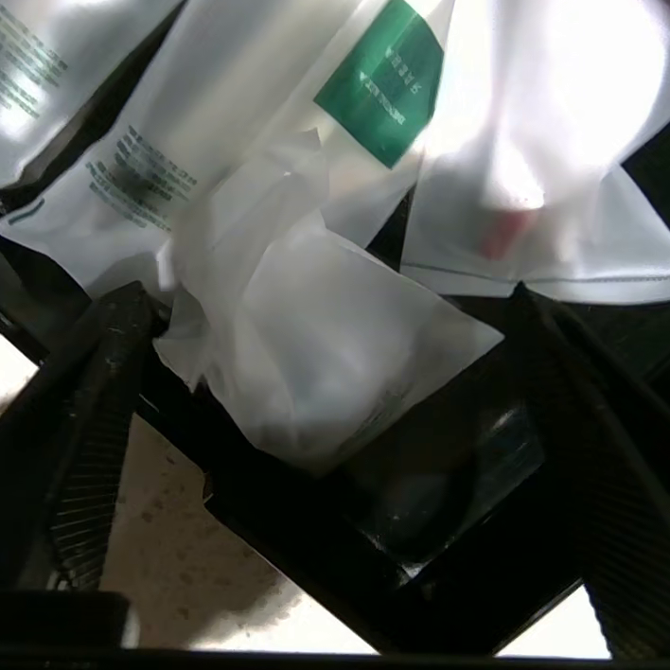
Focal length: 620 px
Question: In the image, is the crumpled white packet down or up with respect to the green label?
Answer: Down

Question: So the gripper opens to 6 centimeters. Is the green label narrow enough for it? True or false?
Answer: True

